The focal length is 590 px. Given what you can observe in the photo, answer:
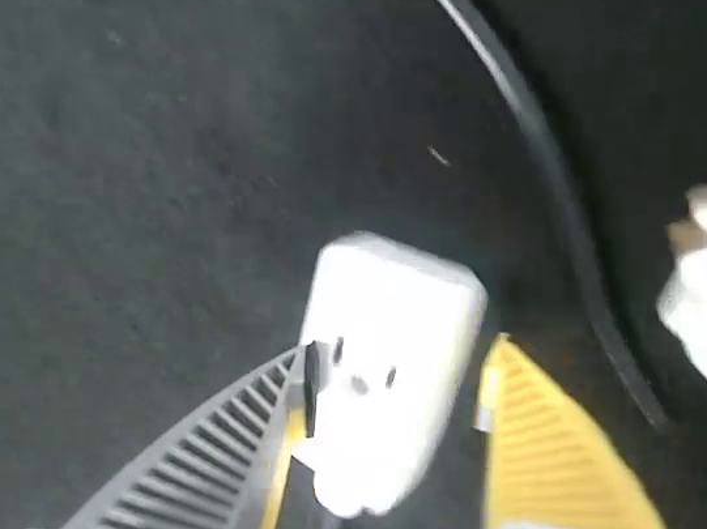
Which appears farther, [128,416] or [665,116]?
[128,416]

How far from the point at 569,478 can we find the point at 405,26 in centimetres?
8.2

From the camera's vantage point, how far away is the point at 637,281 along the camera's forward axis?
0.121 meters

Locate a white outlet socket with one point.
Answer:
[387, 358]

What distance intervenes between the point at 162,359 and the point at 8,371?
3.7cm

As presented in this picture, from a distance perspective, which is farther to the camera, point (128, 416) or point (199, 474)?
point (128, 416)

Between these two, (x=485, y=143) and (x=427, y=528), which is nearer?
(x=485, y=143)

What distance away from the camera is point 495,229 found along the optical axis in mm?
120

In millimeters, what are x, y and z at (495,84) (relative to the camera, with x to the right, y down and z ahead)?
(27, -34, 113)

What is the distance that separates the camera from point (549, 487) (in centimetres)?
8.9

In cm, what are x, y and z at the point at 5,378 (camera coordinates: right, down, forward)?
(-8.0, 2.6, 13.5)

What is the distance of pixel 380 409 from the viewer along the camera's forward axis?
0.392 feet

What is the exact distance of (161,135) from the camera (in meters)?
0.117

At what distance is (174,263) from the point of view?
124 mm

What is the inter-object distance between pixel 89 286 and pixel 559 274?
99 mm

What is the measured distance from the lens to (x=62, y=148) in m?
0.119

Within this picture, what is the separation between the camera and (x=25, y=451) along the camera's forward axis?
5.51 inches
